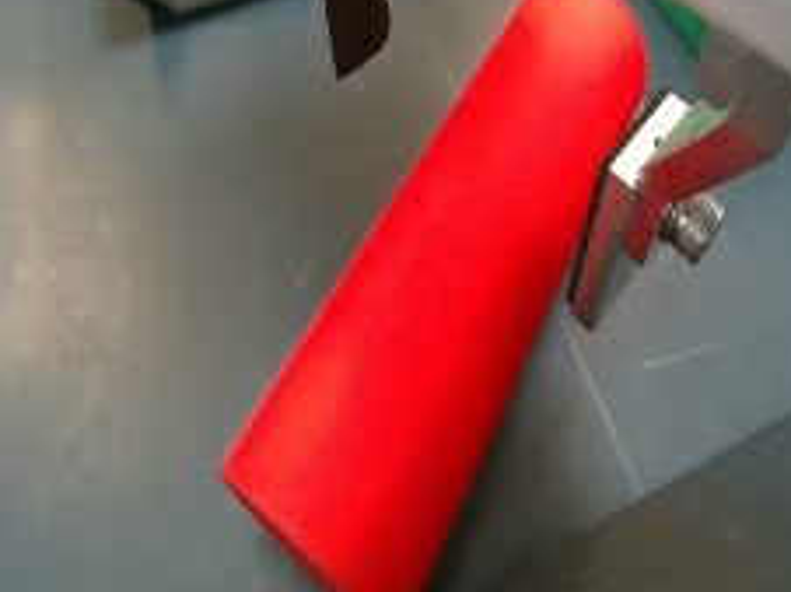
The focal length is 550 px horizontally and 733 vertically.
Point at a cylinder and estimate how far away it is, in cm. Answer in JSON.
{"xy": [362, 457], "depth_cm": 11.0}
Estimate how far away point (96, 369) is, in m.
0.170
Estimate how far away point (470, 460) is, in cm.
12.6
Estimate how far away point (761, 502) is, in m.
0.130
